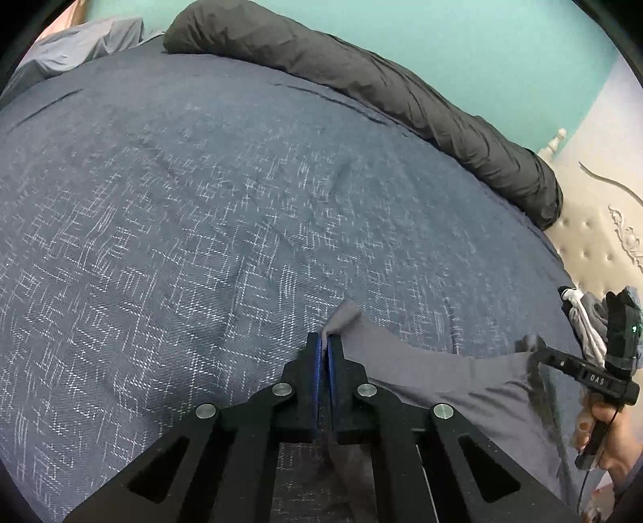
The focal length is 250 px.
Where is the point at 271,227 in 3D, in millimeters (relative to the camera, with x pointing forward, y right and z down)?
(181, -40, -35)

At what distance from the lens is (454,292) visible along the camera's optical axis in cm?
24.5

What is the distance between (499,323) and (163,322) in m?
0.347

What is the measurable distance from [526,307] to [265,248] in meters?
0.451

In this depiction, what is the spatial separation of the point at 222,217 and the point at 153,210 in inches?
2.10

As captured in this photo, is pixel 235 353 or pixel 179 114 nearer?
pixel 235 353

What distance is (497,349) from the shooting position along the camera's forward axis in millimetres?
229

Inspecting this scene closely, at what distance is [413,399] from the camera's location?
0.524 feet

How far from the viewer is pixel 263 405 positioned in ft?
0.230

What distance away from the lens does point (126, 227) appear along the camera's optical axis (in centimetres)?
12.5

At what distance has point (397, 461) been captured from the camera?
48mm

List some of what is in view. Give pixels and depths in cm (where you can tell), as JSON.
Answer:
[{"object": "cream tufted headboard", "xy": [595, 241]}, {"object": "grey garment", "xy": [438, 378], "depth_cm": 17.6}, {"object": "rolled dark grey blanket", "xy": [382, 93], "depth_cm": 60.0}, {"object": "blue patterned bedspread", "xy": [201, 221], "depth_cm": 15.6}, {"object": "lighter grey pillow", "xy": [80, 44]}]

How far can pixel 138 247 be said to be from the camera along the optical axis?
123 millimetres

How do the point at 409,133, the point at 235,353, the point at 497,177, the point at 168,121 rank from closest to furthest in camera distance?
the point at 235,353, the point at 168,121, the point at 409,133, the point at 497,177

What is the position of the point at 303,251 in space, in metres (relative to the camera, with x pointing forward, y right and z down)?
(0.182, -0.016, -0.017)

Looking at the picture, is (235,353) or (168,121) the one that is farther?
(168,121)

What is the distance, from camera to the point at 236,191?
0.615 ft

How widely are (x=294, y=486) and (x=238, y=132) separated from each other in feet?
1.084
